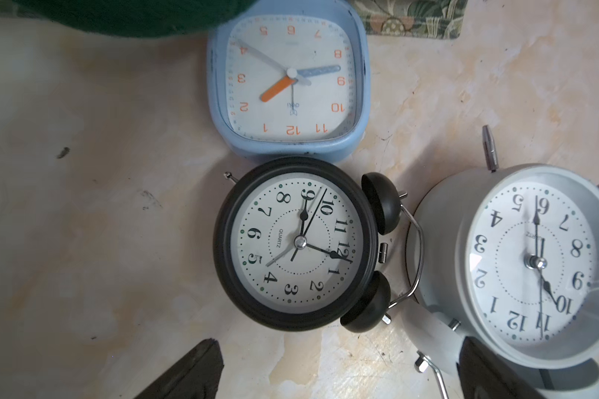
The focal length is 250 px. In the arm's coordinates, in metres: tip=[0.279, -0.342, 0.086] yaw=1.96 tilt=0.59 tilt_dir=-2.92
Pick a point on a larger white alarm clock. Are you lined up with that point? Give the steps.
Larger white alarm clock: pixel (535, 265)
Spot straight below the gripper: (329, 327)
Offset right in the picture ≈ 0.116 m
Offset up in the picture ≈ 0.028 m
Picture right, in the arm's axes = (cos(yaw), sin(yaw)) = (cos(1.96), sin(1.96)) = (-0.379, 0.925)
Picture up, in the arm's axes = (-sin(yaw), cos(yaw)) = (-0.925, -0.379)
Move = offset right × picture right + offset up × picture up = 0.116 × (-0.379, 0.925) + 0.028 × (-0.925, -0.379) = (-0.070, 0.097) m
Goal = tip + move = (0.279, -0.342) + (-0.070, 0.097) = (0.209, -0.245) m
Distance to move = √((-0.070)² + 0.097²) = 0.120 m
Lined up (within 0.02 m)? 0.120 ≥ 0.02, so no
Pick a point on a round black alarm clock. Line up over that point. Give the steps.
Round black alarm clock: pixel (297, 243)
Spot straight below the gripper: (329, 327)
Offset right in the picture ≈ -0.017 m
Offset up in the picture ≈ 0.040 m
Picture right, in the arm's axes = (cos(yaw), sin(yaw)) = (cos(1.96), sin(1.96)) = (-0.379, 0.925)
Picture up, in the arm's axes = (-sin(yaw), cos(yaw)) = (-0.925, -0.379)
Move = offset right × picture right + offset up × picture up = -0.017 × (-0.379, 0.925) + 0.040 × (-0.925, -0.379) = (-0.031, -0.031) m
Goal = tip + move = (0.279, -0.342) + (-0.031, -0.031) = (0.248, -0.373) m
Distance to move = √((-0.031)² + (-0.031)²) = 0.044 m
Lined up before the move (within 0.02 m)? 0.044 ≥ 0.02, so no
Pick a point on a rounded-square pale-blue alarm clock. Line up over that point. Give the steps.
Rounded-square pale-blue alarm clock: pixel (288, 81)
Spot straight below the gripper: (329, 327)
Offset right in the picture ≈ -0.024 m
Offset up in the picture ≈ 0.130 m
Picture right, in the arm's axes = (cos(yaw), sin(yaw)) = (cos(1.96), sin(1.96)) = (-0.379, 0.925)
Picture up, in the arm's axes = (-sin(yaw), cos(yaw)) = (-0.925, -0.379)
Move = offset right × picture right + offset up × picture up = -0.024 × (-0.379, 0.925) + 0.130 × (-0.925, -0.379) = (-0.111, -0.071) m
Goal = tip + move = (0.279, -0.342) + (-0.111, -0.071) = (0.168, -0.413) m
Distance to move = √((-0.111)² + (-0.071)²) = 0.132 m
Lined up before the move (within 0.02 m)? 0.132 ≥ 0.02, so no
